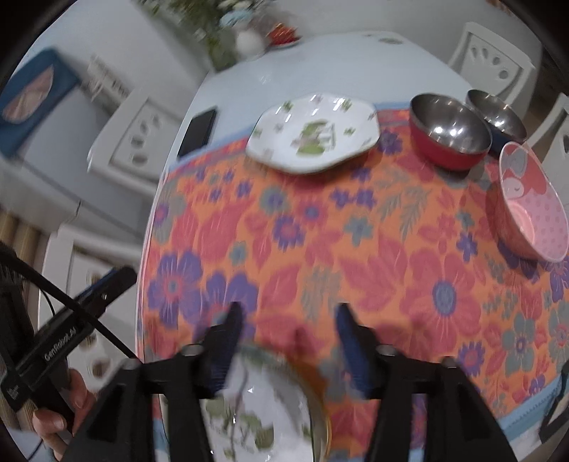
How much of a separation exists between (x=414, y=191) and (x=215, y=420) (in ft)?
1.21

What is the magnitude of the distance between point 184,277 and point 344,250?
214 mm

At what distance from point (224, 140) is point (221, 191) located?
0.13 meters

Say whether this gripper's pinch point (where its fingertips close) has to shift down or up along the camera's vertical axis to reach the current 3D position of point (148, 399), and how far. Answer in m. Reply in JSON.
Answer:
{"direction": "down", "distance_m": 0.022}

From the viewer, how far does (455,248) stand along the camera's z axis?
0.19 m

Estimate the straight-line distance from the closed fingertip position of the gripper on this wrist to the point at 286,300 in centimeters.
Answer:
10.3

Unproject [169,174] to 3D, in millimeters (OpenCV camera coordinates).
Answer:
(-241, -161, 387)

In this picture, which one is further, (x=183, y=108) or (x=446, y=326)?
(x=183, y=108)

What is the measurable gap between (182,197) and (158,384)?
34.0cm

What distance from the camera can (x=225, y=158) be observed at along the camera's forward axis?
0.34m

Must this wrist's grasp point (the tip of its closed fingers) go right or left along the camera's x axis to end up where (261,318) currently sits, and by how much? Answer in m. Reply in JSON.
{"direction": "left", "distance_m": 0.028}

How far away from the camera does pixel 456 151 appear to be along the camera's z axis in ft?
0.55

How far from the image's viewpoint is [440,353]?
163 mm

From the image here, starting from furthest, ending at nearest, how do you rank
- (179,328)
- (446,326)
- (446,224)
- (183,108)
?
(183,108) > (179,328) > (446,224) > (446,326)

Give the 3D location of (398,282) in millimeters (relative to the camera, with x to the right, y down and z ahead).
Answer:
(114, 31, 202)

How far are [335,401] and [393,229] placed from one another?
193mm

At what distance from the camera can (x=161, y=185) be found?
39.1cm

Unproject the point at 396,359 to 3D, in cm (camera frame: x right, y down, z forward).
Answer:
(4.3, 4.2, 7.0)

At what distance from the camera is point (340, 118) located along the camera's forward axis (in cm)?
29.4

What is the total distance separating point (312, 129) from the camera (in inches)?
11.92

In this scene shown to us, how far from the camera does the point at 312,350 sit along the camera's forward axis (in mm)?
205

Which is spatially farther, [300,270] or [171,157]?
[171,157]

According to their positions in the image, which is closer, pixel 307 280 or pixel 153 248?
pixel 307 280

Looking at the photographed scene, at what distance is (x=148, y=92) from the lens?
1.520 ft

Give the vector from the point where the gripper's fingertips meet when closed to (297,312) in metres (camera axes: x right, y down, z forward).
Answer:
(0.010, 0.026, 0.094)

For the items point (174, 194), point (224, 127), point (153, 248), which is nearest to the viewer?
point (153, 248)

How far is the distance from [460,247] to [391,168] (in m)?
0.13
